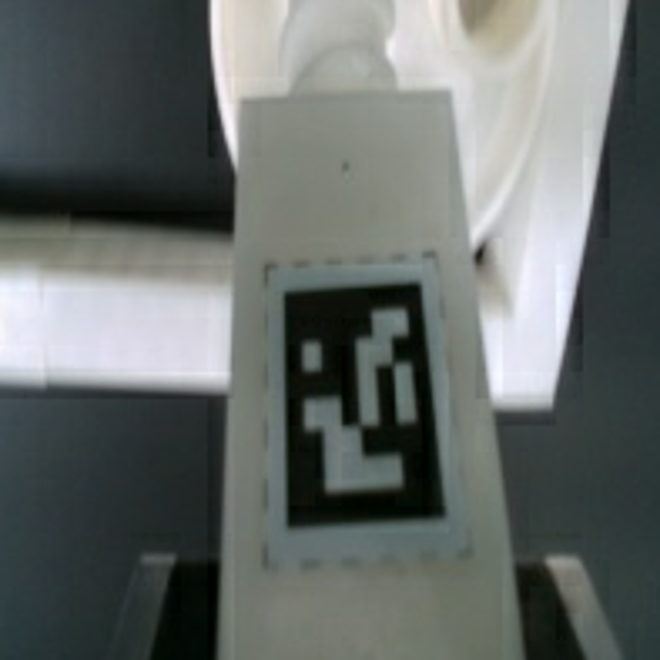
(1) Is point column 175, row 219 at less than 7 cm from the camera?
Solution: Nope
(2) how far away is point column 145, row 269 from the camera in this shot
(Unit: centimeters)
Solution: The depth is 16.0 cm.
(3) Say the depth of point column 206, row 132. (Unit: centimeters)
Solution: 17.6 cm from the camera.
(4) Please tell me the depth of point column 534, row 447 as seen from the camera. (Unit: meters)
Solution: Approximately 0.220 m.
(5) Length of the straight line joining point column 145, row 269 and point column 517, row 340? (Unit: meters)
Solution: roughly 0.119 m
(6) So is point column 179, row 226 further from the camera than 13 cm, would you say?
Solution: Yep
